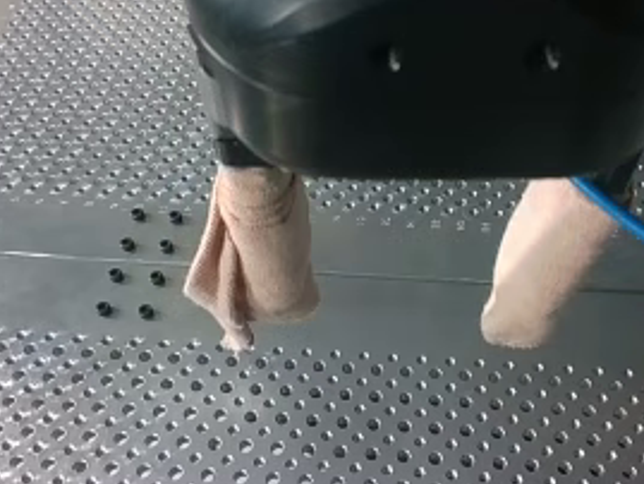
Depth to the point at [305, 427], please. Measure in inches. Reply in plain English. The point at [305, 427] sits about 18.5 in away.
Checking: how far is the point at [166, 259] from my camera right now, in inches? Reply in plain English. Depth: 22.1 in.
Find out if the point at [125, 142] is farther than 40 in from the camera No
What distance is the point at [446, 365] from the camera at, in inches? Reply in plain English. It's roughly 19.4 in from the lens.
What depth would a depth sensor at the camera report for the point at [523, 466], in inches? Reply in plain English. Roughly 17.6 in from the viewpoint.
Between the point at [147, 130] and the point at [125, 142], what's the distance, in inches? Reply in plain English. Straight line: 0.9 in.
